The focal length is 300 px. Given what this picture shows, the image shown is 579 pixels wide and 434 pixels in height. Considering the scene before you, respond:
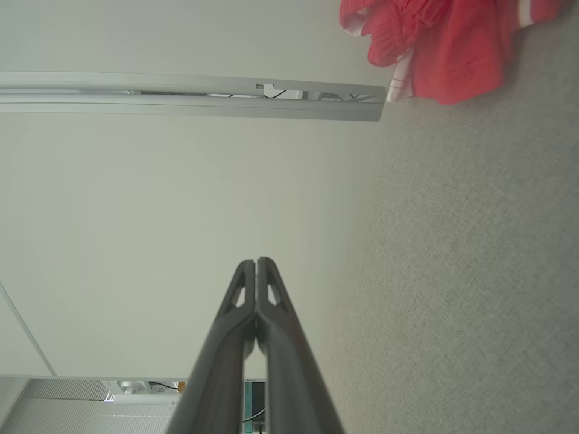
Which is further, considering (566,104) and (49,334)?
(49,334)

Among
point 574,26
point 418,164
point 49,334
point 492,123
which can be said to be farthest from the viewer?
point 49,334

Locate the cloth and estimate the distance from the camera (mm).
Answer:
(446, 47), 168 mm

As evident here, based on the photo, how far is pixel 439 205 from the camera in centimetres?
22.9

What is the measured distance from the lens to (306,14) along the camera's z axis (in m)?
0.54

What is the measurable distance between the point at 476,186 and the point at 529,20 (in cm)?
8.6

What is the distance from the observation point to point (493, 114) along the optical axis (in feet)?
0.59

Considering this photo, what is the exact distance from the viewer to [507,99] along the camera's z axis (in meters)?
0.17

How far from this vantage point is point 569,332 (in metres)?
0.13

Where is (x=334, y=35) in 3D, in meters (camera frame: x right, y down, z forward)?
(0.083, -0.335, 0.558)

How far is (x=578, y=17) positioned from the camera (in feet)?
0.43

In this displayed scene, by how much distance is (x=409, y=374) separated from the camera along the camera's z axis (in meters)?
0.25

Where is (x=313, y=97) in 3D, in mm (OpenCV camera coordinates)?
(48, -242, 610)

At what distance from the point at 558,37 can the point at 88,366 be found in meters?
1.31

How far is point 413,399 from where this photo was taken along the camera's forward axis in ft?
0.80

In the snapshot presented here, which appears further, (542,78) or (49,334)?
(49,334)

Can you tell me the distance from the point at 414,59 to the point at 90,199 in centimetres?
71.4

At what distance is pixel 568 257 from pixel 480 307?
0.06m
